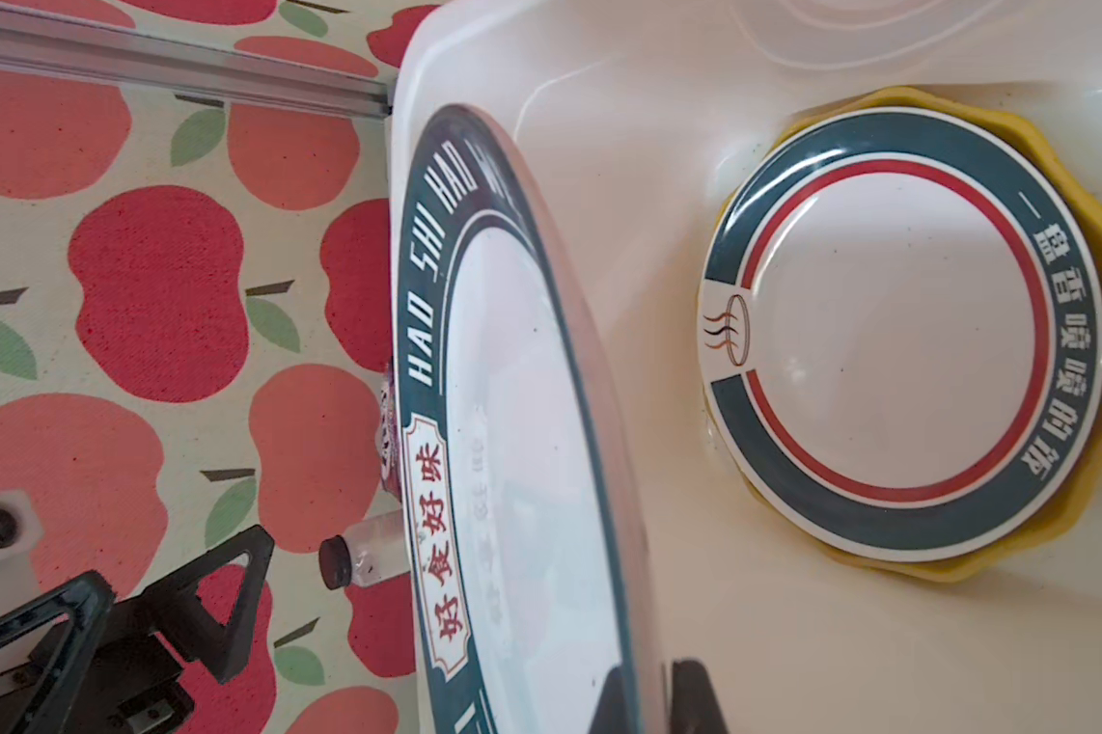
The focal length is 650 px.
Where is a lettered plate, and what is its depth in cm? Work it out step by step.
Pixel: (903, 313)
Edges: (703, 373), (1100, 295)
Apparent span = sqrt((1100 - 703)^2 + (373 - 295)^2) = 405 px
Physical span: about 17.2 cm
Distance = focal length * physical span / apparent span = 650 * 17.2 / 405 = 27.6 cm
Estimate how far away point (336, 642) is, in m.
0.715
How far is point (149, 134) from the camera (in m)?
0.587
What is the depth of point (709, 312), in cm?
33.2
